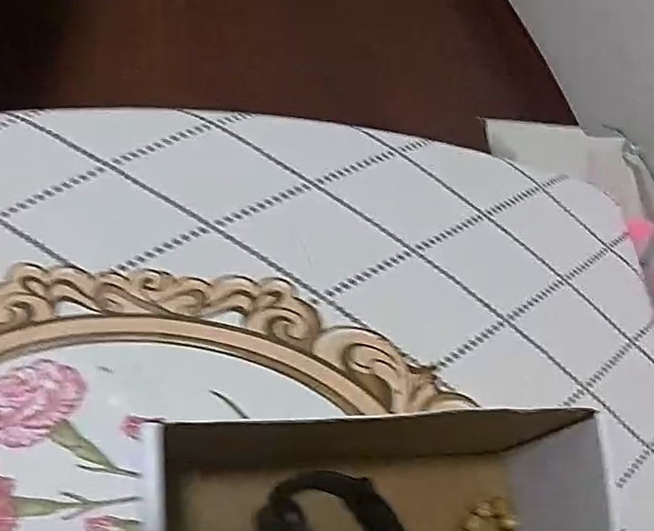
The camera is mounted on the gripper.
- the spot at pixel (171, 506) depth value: 8 in
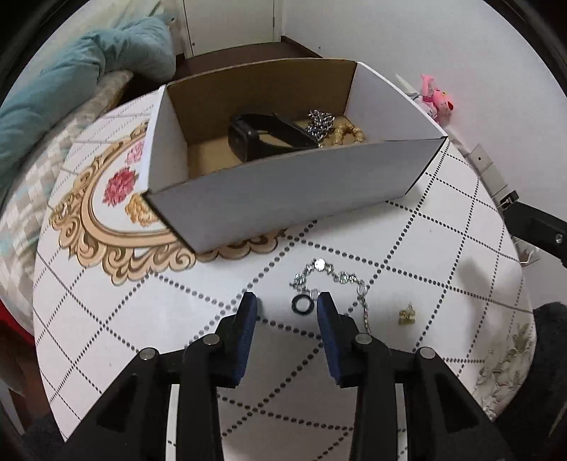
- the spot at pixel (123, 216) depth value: 6 in
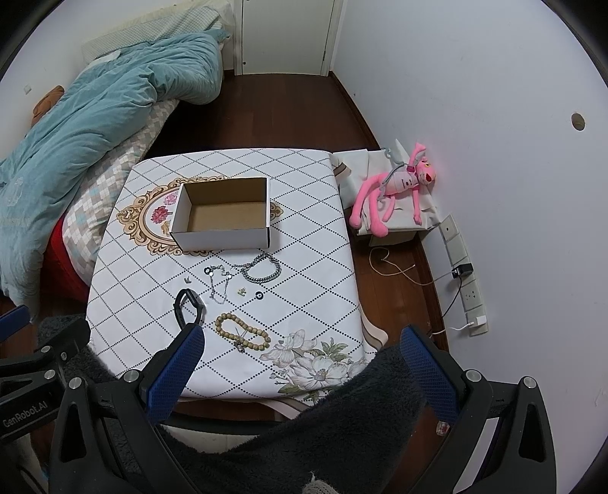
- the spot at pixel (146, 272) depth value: 15 in
